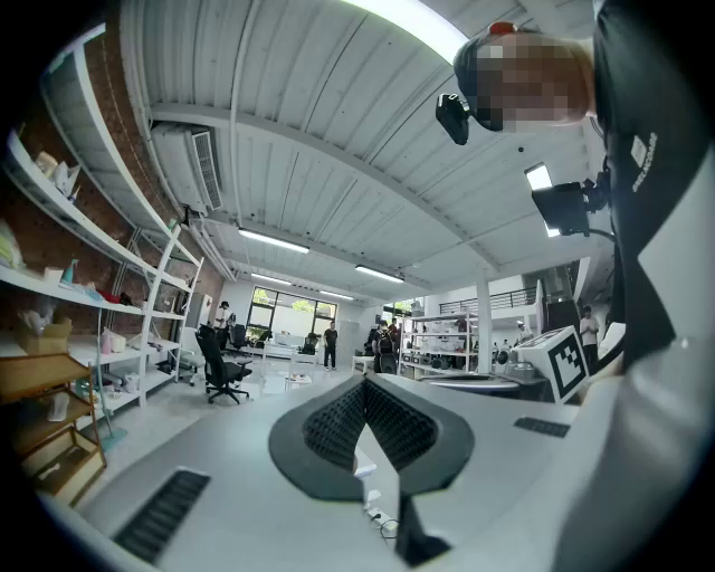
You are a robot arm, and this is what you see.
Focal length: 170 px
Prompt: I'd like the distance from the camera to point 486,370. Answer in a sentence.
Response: Looking through the camera, point 486,370 is about 2.17 m away.

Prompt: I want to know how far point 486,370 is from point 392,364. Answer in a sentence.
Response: Point 486,370 and point 392,364 sit about 1.61 m from each other.

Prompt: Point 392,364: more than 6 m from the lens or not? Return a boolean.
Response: False

